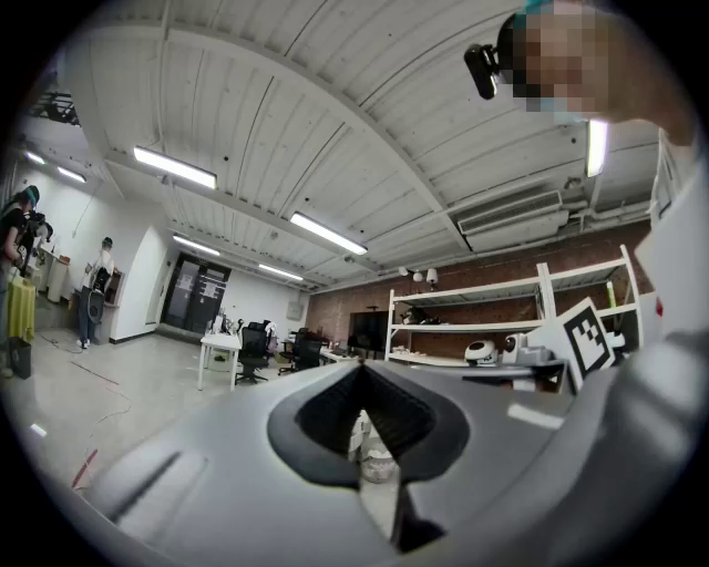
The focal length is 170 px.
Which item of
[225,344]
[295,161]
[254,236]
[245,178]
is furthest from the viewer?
[254,236]

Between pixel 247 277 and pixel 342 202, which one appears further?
pixel 247 277

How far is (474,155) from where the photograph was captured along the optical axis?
3.840ft

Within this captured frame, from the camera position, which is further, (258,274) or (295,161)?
(258,274)

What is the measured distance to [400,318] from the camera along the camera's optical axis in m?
2.962

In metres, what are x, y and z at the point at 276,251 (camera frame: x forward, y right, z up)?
(3.911, -2.051, 0.760)

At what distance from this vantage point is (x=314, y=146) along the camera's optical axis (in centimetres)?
136.6

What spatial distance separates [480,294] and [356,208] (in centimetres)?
196.4

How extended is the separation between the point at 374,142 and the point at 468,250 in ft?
7.056

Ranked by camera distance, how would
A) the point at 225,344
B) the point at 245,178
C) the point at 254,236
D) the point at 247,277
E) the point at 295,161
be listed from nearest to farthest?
the point at 295,161, the point at 245,178, the point at 225,344, the point at 254,236, the point at 247,277

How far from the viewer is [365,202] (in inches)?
81.50

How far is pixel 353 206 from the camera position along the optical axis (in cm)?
216.8

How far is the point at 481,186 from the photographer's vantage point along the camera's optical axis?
1.479 m

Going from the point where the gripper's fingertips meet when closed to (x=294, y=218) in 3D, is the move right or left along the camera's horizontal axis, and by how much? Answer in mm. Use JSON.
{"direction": "left", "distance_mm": 796}

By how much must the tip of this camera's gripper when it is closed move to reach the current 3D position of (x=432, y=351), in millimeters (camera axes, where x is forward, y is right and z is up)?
(2287, 1172, -1051)

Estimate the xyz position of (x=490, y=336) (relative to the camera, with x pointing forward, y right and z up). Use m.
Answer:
(1.852, 1.790, -0.735)

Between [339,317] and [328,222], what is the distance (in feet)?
9.388

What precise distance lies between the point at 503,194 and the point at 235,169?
10.769 feet

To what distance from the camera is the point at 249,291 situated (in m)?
4.931

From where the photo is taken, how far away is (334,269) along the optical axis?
15.152 feet

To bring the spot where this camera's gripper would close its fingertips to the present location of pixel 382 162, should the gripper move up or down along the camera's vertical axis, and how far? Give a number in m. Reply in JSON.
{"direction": "up", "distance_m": 1.276}

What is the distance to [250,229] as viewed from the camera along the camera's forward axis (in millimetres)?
2980

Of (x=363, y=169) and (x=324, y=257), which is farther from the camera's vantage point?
(x=324, y=257)

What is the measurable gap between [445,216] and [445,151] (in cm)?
77.0

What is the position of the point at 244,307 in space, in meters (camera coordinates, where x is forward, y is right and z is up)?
(4.707, -3.640, -0.812)

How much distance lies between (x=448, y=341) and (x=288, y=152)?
321.6 centimetres

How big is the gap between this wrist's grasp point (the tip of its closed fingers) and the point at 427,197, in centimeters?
190.9
